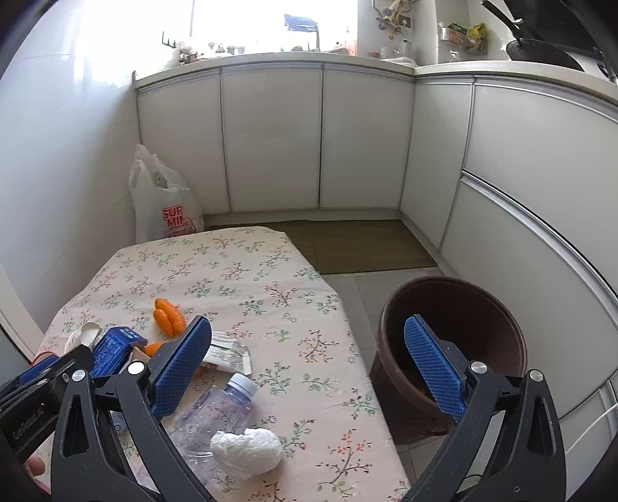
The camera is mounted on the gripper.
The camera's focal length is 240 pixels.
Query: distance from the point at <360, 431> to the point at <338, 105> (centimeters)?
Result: About 100.8 centimeters.
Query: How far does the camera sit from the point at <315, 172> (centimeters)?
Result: The camera is 98.5 centimeters from the point at <315, 172>.
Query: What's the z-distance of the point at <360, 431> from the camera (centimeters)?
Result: Roughly 20.4 centimeters from the viewpoint.
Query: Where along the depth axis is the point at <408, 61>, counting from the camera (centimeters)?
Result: I'd estimate 91.0 centimeters.
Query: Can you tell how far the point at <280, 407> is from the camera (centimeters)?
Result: Around 23.1 centimeters.
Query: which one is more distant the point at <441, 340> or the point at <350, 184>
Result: The farther one is the point at <350, 184>.
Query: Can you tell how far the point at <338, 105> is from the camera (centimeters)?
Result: I'd say 82.7 centimeters.
